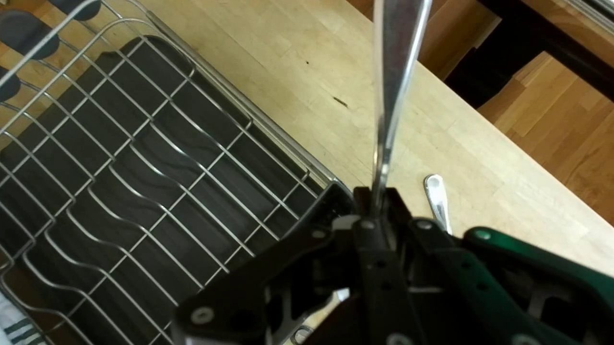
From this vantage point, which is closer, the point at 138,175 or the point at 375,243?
the point at 375,243

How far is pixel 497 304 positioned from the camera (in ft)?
0.26

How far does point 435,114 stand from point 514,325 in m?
0.39

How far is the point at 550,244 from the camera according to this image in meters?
0.41

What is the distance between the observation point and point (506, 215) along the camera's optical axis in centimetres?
41.3

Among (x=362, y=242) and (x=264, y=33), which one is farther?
(x=264, y=33)

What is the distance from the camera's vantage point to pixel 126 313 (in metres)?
0.37

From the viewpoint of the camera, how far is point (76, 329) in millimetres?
368

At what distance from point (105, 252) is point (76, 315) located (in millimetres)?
70

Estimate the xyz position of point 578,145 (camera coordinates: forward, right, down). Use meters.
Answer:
(1.254, 0.958, -0.102)

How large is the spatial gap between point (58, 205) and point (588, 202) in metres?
1.51

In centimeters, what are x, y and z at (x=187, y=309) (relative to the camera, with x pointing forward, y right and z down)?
(8.6, -3.0, 3.3)

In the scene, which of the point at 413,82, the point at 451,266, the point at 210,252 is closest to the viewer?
the point at 451,266

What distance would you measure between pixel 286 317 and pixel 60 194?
0.39m

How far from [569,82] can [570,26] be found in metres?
1.06

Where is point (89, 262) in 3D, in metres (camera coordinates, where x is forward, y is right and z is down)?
(0.378, -0.236, 0.095)

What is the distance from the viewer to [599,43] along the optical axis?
0.44 m

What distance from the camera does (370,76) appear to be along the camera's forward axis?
0.44 metres

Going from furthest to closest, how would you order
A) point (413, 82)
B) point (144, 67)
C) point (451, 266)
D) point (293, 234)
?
point (413, 82) > point (144, 67) > point (293, 234) > point (451, 266)

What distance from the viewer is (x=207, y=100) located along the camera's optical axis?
1.292 ft

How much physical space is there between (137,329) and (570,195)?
50.5 centimetres

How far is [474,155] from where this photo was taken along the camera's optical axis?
0.42 metres
